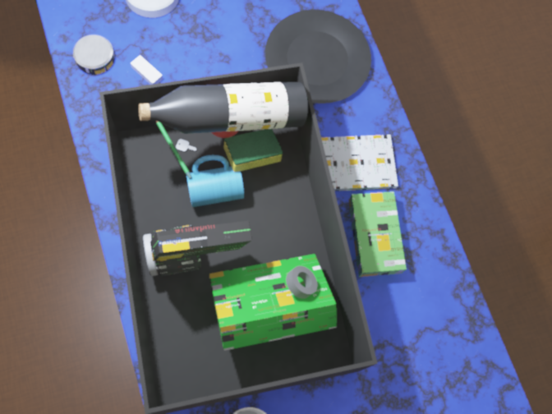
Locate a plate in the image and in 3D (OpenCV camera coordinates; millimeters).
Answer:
(321, 52), at (105, -355, 1522)

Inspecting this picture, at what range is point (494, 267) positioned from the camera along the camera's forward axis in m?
2.066

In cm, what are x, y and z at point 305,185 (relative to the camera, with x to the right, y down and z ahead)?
(6.3, -4.7, 141.6)

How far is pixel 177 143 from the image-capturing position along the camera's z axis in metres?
1.421

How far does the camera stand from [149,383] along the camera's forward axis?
1.167 metres

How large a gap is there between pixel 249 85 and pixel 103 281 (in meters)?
0.961

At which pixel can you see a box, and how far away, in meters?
(200, 240), 1.174 meters

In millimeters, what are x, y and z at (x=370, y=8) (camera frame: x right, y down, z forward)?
(337, -704, 2339)

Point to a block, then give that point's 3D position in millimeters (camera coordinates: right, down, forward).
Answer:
(146, 71), at (-284, -298, 1456)

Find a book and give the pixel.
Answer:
(361,162)

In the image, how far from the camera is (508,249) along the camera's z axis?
2089 millimetres

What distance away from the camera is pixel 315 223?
1.391m

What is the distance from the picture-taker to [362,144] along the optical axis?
144.5 cm

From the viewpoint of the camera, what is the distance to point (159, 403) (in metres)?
1.253

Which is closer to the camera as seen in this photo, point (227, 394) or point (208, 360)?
point (227, 394)

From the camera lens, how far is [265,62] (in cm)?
150.7

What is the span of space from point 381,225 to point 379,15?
121.6 cm

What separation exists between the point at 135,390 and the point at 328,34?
3.631 feet

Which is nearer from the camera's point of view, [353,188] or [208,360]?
[208,360]

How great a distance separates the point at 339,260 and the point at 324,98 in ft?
1.328
